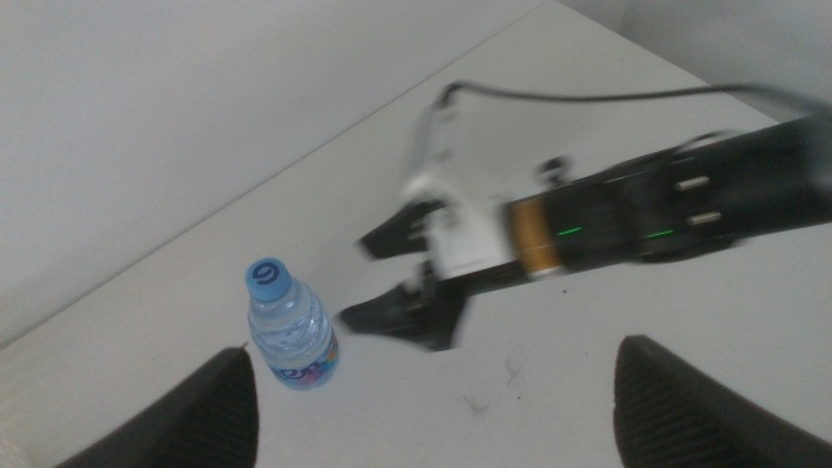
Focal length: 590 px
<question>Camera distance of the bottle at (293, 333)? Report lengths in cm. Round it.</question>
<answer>about 47 centimeters</answer>
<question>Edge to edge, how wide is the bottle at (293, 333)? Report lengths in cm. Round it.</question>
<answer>about 6 centimeters</answer>
